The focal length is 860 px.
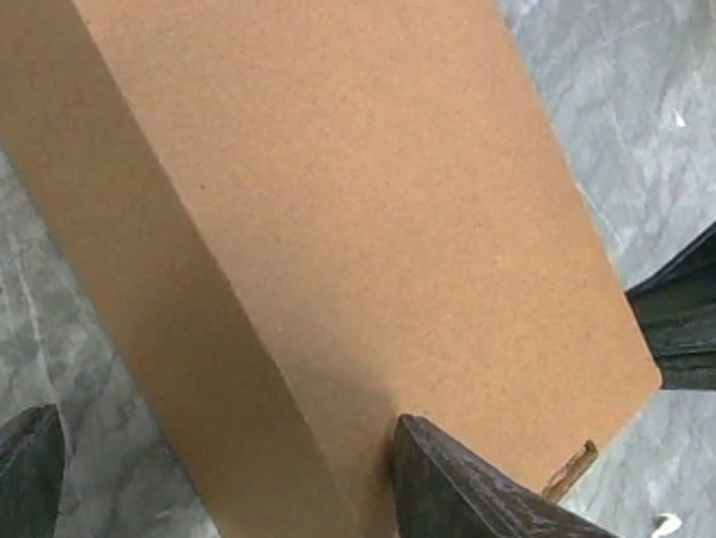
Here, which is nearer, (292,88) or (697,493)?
(292,88)

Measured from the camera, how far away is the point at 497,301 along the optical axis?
0.172 m

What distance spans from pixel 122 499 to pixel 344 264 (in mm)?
69

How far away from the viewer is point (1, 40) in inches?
5.77

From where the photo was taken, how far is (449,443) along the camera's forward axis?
0.439ft

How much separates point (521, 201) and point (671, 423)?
15.3cm

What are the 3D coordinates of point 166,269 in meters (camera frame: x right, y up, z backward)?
(-0.033, 0.000, -0.144)

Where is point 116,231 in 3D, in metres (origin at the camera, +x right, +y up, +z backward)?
(-0.043, 0.007, -0.148)

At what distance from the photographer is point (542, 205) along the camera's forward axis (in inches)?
7.28

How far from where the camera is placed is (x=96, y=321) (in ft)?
0.565

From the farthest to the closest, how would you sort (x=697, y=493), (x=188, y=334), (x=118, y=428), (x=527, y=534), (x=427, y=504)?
(x=697, y=493), (x=118, y=428), (x=188, y=334), (x=427, y=504), (x=527, y=534)

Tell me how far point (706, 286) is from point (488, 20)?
8.5cm

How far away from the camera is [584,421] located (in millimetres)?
182

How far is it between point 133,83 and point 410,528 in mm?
82

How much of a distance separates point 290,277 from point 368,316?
17 mm

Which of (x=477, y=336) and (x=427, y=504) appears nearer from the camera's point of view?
(x=427, y=504)

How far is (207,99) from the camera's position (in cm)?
13.9

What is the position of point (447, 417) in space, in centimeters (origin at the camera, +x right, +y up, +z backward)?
(1.6, -2.7, -15.9)

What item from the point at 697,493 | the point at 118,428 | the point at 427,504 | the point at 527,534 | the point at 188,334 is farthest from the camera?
the point at 697,493

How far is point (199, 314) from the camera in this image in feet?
0.470

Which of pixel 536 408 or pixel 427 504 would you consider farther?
pixel 536 408

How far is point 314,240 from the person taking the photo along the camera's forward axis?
14.7 cm

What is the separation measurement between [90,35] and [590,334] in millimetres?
118
